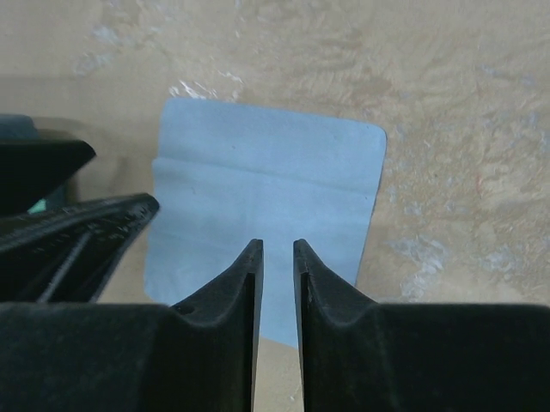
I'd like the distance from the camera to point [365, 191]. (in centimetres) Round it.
18 cm

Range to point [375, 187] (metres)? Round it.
0.18 m

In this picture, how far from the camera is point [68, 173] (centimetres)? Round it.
20 cm

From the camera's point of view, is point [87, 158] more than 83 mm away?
yes

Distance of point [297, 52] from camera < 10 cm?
no

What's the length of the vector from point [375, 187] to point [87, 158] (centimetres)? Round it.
17 cm

